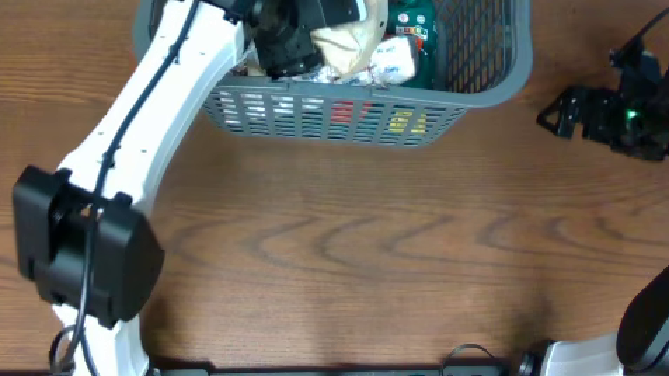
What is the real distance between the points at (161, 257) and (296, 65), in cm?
29.1
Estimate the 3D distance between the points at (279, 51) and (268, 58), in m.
0.015
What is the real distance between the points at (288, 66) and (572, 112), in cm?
34.6
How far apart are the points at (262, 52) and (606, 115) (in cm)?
40.9
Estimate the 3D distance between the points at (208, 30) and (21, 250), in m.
0.219
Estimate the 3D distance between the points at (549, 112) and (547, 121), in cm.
1.2
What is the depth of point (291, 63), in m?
0.727
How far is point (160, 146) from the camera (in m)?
0.478
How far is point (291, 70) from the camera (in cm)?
72.7
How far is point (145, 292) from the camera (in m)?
0.515
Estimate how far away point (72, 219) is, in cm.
50.3
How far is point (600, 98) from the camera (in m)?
0.753
